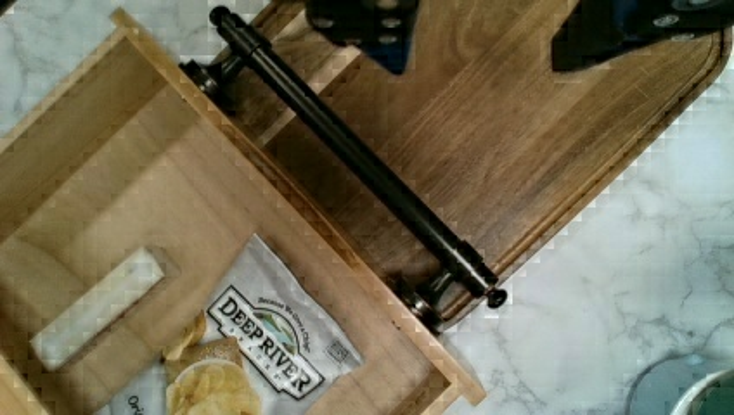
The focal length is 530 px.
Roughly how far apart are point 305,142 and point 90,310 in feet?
0.686

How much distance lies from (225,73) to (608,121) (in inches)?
12.01

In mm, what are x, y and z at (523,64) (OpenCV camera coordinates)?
(124, -115, 449)

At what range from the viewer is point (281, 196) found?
36.0cm

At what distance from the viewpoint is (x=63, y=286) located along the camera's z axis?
0.446m

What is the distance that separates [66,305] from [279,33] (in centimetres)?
29.0

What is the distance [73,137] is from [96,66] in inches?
2.86

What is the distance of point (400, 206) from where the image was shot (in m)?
0.376

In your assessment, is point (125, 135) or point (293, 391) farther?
point (125, 135)

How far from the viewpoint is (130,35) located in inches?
14.77

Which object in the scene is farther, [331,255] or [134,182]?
[134,182]

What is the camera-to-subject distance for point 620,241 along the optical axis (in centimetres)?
43.2

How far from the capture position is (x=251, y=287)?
409 millimetres

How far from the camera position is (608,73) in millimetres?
442

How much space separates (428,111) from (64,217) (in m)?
0.320

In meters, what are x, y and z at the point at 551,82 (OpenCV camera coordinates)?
(0.146, -0.100, 0.445)

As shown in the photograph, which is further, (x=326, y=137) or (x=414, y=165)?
(x=414, y=165)

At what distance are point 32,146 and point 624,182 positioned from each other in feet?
1.501

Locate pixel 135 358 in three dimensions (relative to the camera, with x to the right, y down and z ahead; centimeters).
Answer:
(-19.3, 12.7, 43.2)

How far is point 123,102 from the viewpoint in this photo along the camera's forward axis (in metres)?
0.434

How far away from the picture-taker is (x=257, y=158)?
37.3 centimetres
